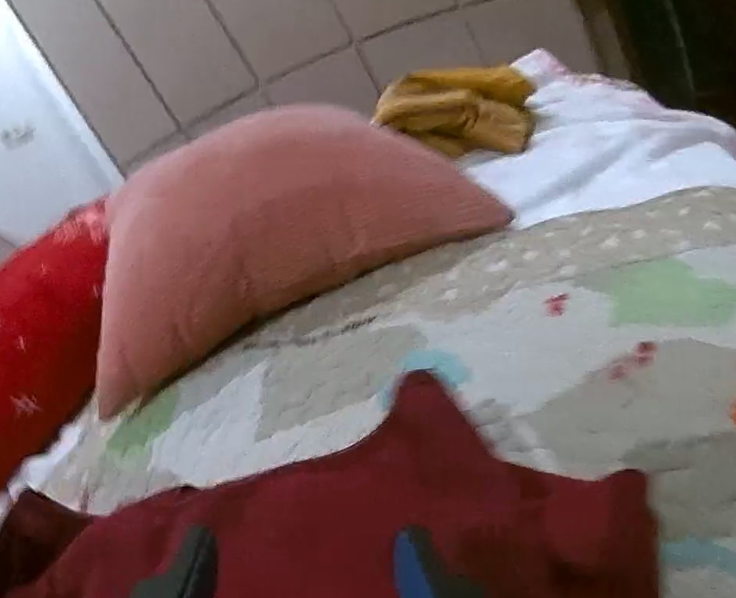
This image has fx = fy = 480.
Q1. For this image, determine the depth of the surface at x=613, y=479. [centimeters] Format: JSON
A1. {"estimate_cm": 17.3}

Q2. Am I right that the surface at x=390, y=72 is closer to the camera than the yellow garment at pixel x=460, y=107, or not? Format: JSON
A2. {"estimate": false}

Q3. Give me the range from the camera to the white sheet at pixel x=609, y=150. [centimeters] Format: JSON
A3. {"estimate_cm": 49.3}

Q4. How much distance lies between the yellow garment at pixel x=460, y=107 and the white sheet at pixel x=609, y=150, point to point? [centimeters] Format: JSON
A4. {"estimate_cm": 21.7}

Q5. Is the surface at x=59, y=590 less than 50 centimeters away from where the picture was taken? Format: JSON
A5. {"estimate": true}

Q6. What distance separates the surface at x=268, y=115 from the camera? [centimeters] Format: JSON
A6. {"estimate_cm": 52.8}

